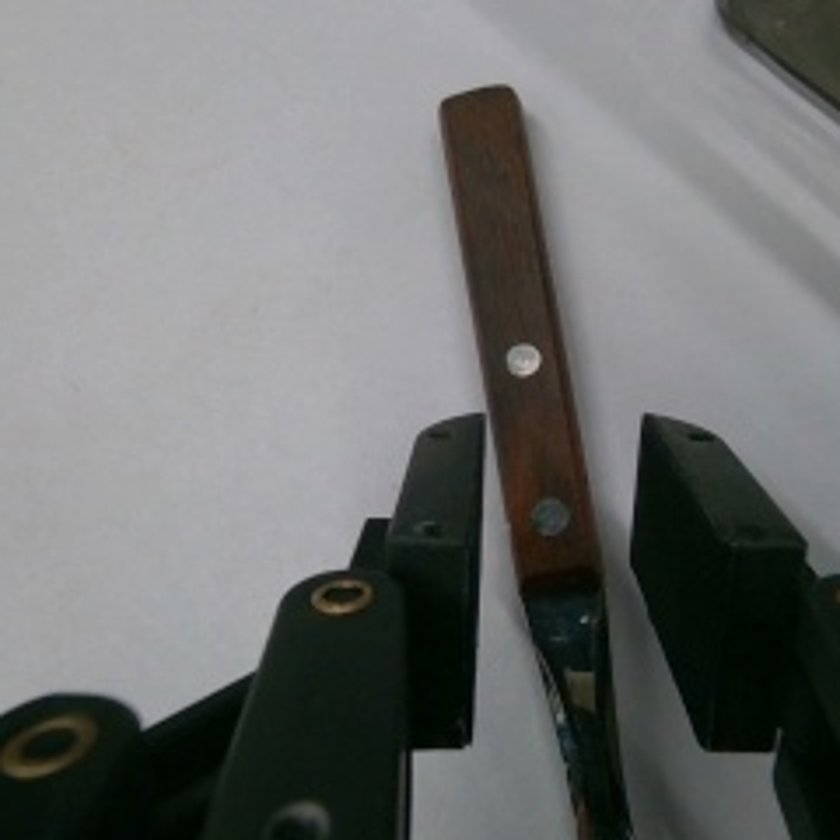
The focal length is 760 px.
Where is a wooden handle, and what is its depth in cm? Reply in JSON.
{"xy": [516, 309], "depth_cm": 11.4}
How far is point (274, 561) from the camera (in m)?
0.127
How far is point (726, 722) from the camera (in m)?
0.074
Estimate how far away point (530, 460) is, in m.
0.099
